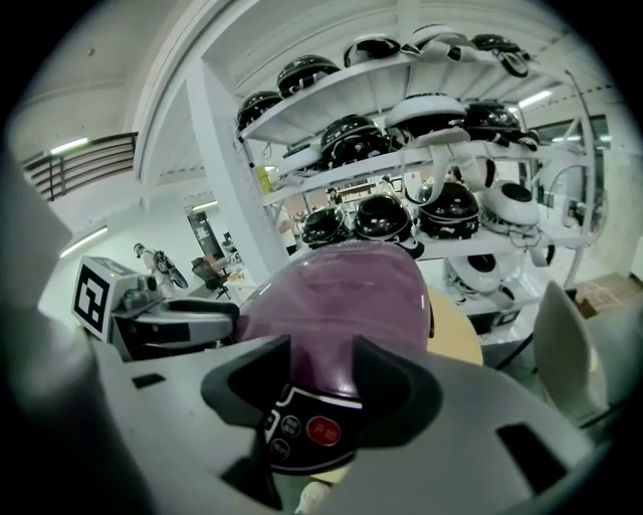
* **depth at pixel 184,232:** 117.6in.
* **depth of pixel 438,212:** 23.7in.
* **pixel 198,166 range from camera:** 87.8in.
* **depth of pixel 223,307:** 6.7in.
